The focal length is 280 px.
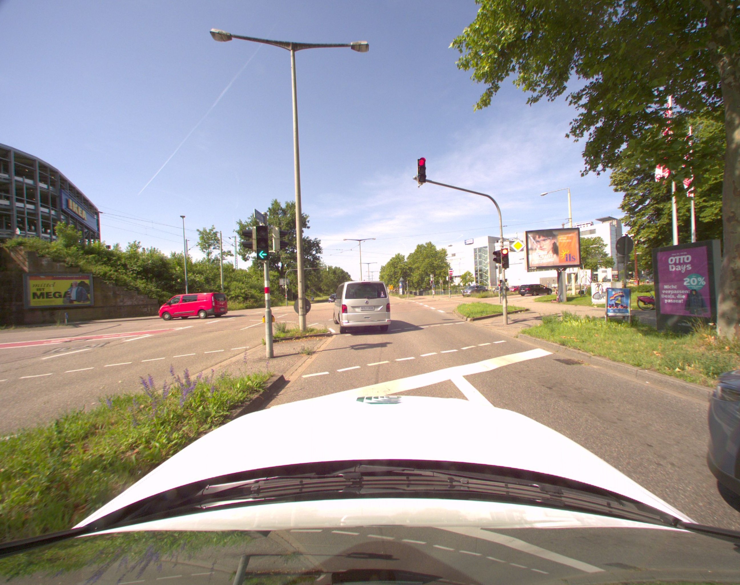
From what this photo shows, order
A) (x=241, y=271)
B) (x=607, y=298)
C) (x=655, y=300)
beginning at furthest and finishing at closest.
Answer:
1. (x=241, y=271)
2. (x=607, y=298)
3. (x=655, y=300)

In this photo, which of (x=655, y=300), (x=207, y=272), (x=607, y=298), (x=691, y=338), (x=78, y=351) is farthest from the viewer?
(x=207, y=272)

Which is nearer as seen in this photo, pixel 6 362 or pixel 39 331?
pixel 6 362

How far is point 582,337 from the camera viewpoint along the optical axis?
22.9 feet

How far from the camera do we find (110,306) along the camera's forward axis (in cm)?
2553

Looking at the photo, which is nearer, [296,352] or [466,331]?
[296,352]

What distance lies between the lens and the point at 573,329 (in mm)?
7999

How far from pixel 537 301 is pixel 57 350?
27712 mm

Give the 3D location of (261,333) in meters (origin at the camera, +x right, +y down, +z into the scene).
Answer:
(-4.73, 1.76, 11.57)

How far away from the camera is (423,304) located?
26.2 meters

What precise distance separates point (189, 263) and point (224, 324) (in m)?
24.3

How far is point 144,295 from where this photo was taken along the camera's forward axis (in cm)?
2704

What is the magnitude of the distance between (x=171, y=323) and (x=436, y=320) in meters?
17.3

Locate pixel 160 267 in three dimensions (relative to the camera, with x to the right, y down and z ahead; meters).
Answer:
(-24.28, -2.57, 31.35)

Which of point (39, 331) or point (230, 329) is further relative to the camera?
point (39, 331)

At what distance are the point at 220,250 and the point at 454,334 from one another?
114 ft

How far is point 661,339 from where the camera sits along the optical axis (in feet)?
19.6

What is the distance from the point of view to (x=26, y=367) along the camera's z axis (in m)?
7.49

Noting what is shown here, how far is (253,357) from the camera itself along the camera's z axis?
22.7 ft

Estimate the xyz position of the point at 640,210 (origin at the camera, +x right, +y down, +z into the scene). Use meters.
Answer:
(34.86, -10.45, 36.33)

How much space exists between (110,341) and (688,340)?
18582 millimetres

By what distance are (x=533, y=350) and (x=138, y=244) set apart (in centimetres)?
4127

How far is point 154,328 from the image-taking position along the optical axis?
15774mm
